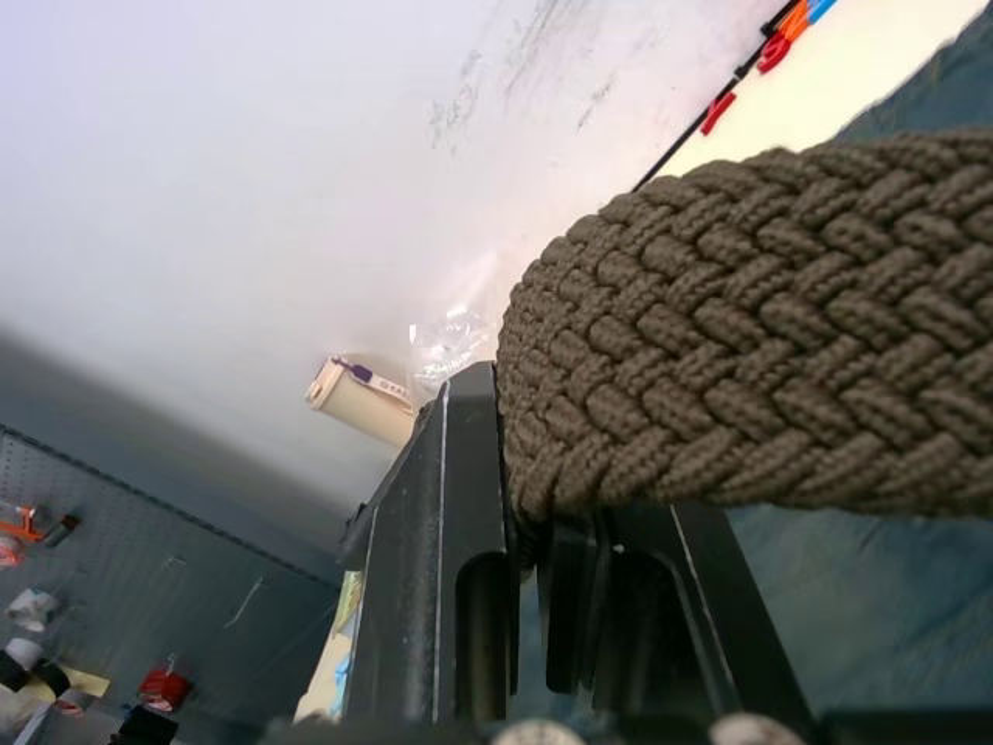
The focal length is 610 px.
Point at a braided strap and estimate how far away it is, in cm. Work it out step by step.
Position in the image: (764, 326)
Edge pixels: (743, 162), (748, 502)
Span in the image = sqrt((748 - 743)**2 + (502 - 162)**2) = 340 px
Real span ~ 3.6 cm
Depth = focal length * real span / span in the image = 610 * 3.6 / 340 = 6.5 cm
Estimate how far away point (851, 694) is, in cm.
20.2
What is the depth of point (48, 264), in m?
0.897
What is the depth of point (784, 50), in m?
0.549
